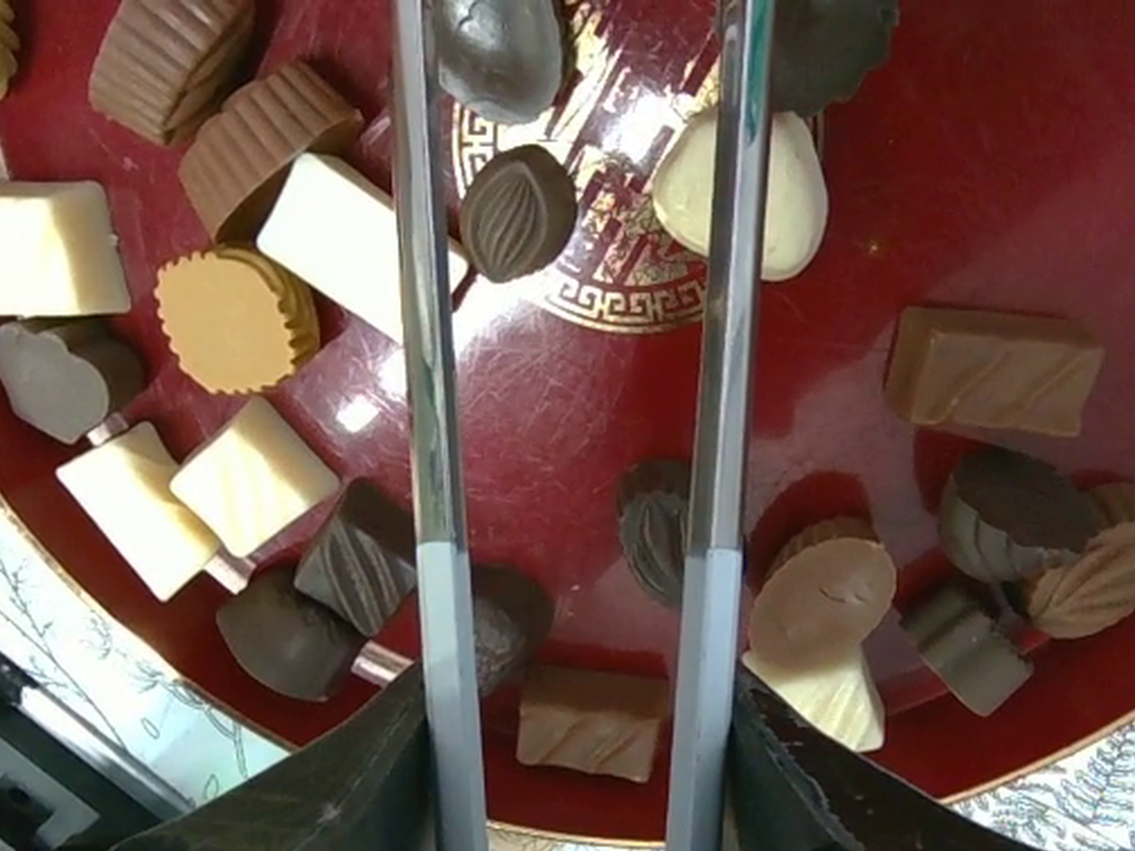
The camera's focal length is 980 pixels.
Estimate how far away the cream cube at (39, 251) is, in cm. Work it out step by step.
Actual size ≈ 2.6 cm
Opposite edges: (39, 183), (39, 316)
Apparent size = 316 - 183 = 133 px
Depth = focal length * actual size / apparent size = 980 * 2.6 / 133 = 19.2 cm
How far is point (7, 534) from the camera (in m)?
0.24
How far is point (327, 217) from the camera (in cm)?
17.9
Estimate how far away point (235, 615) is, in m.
0.22
